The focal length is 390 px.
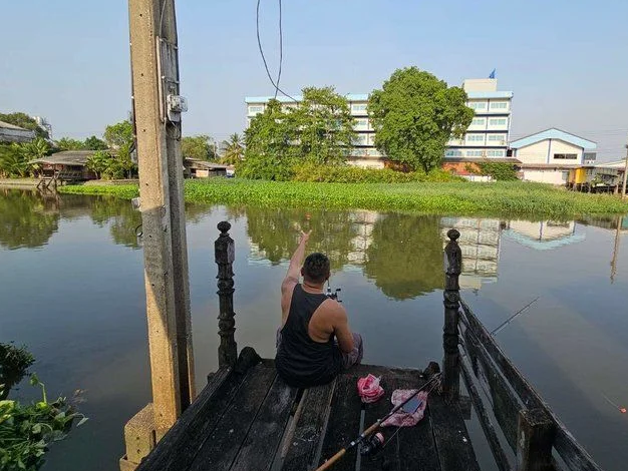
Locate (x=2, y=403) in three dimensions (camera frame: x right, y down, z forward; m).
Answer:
(-3.10, 1.67, 4.27)

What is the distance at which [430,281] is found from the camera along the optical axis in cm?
982

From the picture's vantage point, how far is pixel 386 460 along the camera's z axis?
107 inches

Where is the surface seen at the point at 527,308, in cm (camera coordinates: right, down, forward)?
(452, 153, 796)

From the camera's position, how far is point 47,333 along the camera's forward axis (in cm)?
696

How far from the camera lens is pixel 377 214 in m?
22.2

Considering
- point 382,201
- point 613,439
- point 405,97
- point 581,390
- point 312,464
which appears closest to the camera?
point 312,464

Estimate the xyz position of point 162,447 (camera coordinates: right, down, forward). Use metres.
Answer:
(-1.01, 1.42, 2.79)

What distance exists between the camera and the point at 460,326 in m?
3.70

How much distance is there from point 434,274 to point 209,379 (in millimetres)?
7890

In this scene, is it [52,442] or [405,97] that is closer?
[52,442]

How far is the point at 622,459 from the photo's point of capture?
4.02 meters

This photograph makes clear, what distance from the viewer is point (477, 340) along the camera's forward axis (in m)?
3.02

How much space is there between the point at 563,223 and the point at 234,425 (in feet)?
71.3

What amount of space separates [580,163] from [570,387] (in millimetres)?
54124

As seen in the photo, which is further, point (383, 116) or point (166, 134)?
point (383, 116)

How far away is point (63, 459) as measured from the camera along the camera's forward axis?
4.25m

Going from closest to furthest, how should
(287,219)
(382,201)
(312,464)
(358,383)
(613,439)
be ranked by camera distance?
(312,464), (358,383), (613,439), (287,219), (382,201)

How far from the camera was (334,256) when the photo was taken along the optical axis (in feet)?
40.8

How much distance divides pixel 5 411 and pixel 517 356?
21.6 ft

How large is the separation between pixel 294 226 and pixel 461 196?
1429 cm

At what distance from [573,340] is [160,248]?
683 centimetres

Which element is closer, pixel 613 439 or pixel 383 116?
pixel 613 439
